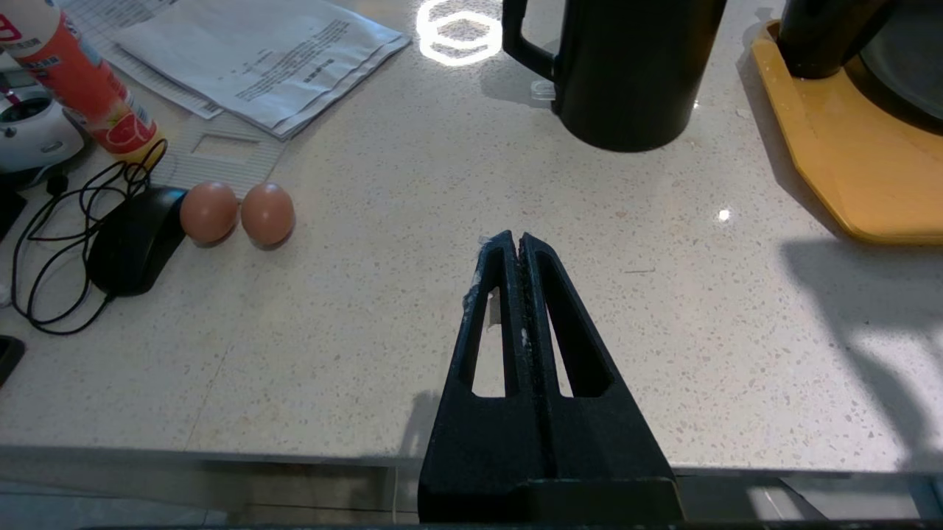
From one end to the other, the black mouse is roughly eleven centimetres.
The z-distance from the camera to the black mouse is forty-one centimetres.
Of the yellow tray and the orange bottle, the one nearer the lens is the orange bottle.
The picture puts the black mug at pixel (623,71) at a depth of forty centimetres.
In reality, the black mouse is seven centimetres wide.
